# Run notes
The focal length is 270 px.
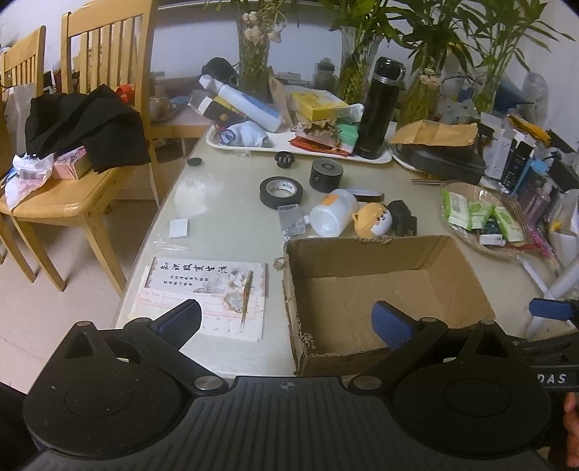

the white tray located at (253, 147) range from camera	536 mm
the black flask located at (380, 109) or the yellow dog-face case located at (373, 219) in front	The yellow dog-face case
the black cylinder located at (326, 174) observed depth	452 mm
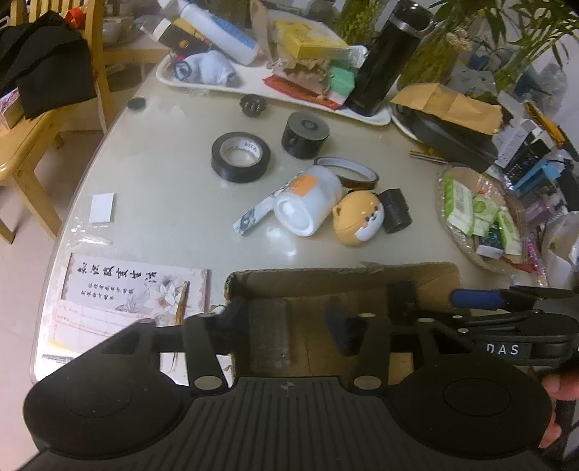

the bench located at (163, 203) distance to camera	274 mm
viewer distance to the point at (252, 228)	290 mm
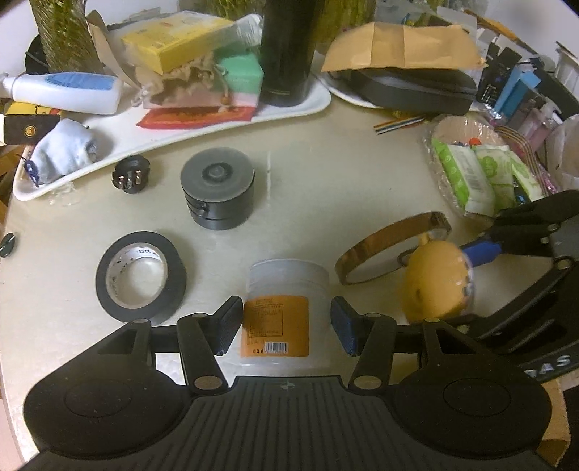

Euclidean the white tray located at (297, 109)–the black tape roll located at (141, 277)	251 mm
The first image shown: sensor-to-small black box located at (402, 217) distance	398 mm
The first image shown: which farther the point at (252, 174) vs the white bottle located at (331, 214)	The point at (252, 174)
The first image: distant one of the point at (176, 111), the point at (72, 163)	The point at (176, 111)
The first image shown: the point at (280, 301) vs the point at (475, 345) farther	The point at (280, 301)
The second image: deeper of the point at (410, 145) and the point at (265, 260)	The point at (410, 145)
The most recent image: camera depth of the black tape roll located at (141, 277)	190 mm
